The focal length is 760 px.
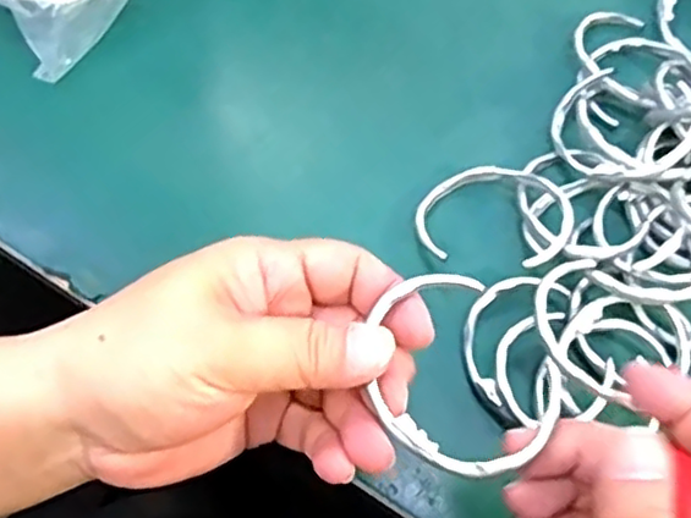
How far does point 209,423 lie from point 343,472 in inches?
1.73

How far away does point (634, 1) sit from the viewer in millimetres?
411

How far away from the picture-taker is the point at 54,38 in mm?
370

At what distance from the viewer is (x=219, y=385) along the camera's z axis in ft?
0.732

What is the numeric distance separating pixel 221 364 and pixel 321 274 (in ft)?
0.159

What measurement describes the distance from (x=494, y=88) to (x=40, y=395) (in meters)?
0.260

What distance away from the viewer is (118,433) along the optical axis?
0.746 ft

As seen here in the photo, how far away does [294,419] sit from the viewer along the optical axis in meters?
0.265

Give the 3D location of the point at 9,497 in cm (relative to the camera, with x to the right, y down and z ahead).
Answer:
(-10.7, 7.6, 24.7)

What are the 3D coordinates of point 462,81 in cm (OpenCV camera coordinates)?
(6.0, -9.1, 38.6)

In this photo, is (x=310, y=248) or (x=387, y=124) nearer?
(x=310, y=248)

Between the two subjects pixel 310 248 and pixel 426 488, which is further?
pixel 426 488

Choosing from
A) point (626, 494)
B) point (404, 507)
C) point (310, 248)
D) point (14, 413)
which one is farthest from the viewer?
point (404, 507)

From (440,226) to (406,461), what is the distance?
0.108 metres

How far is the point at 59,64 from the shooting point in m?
0.372

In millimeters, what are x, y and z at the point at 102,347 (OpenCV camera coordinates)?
(-70, 26, 224)

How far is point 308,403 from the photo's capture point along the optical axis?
0.263m

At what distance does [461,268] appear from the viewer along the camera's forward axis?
341 millimetres

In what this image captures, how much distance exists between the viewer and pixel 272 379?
229 millimetres

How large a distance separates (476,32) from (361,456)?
0.255 metres

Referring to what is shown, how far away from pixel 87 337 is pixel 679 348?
0.230 metres

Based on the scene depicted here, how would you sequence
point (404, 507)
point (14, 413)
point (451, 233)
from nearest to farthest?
point (14, 413)
point (404, 507)
point (451, 233)

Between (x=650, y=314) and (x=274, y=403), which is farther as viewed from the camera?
(x=650, y=314)
